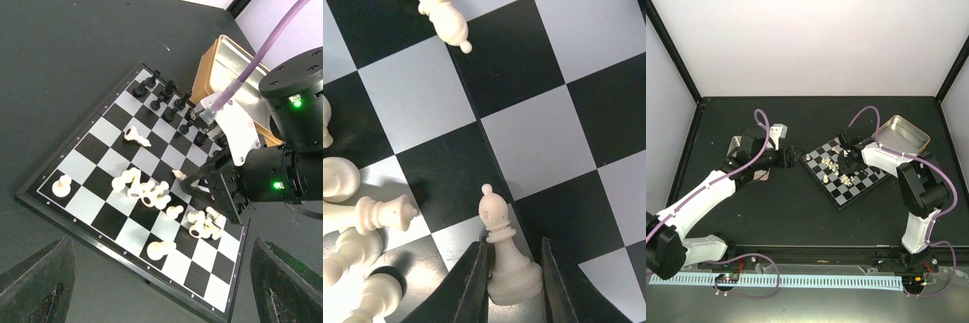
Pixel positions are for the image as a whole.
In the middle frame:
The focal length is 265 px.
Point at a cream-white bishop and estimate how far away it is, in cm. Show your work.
Location: (506, 258)
Edge pixels: (505, 201), (517, 303)
Apparent size = √((517 - 505)² + (303 - 201)²) = 103 px
True size ≈ 3.1 cm
Distance = focal length × true size / apparent size = 265 × 3.1 / 103 = 8.0 cm
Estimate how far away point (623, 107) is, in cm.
9.0
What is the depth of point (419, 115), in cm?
9.1
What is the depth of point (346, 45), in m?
0.088
